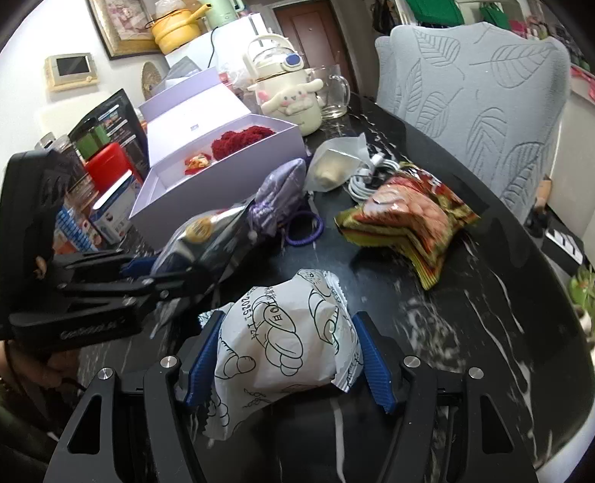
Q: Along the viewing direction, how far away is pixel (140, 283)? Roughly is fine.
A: It's roughly 12 centimetres from the lens.
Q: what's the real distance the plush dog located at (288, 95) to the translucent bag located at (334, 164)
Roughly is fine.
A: About 18 centimetres.
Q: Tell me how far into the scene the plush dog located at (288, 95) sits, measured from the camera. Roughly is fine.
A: The plush dog located at (288, 95) sits about 30 centimetres away.
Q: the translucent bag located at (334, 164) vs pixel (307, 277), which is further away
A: The more distant is the translucent bag located at (334, 164).
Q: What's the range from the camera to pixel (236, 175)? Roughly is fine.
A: Approximately 24 centimetres.
